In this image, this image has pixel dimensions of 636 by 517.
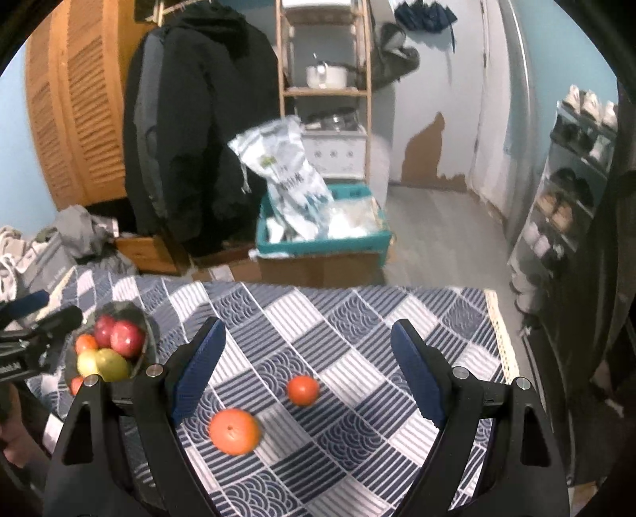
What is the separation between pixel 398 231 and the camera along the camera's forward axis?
1.256 meters

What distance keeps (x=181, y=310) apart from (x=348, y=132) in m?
0.692

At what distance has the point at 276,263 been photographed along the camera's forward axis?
25.45 inches

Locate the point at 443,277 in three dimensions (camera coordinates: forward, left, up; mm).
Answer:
(980, -611, -91)

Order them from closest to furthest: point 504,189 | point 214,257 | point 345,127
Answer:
point 345,127 < point 214,257 < point 504,189

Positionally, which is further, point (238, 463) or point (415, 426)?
point (415, 426)

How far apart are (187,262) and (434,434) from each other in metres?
1.102

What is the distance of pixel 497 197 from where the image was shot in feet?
4.339

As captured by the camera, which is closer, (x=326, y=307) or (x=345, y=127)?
(x=326, y=307)

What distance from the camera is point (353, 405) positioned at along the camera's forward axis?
30.6 centimetres

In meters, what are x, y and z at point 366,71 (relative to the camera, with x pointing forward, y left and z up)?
(0.616, -0.192, 0.606)

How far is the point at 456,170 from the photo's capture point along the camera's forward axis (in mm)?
1523

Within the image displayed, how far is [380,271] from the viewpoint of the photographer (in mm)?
1021

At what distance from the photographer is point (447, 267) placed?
3.357 feet

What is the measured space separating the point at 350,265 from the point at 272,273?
21.5 cm

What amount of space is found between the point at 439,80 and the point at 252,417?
185.2 centimetres

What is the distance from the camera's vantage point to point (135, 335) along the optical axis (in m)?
0.333
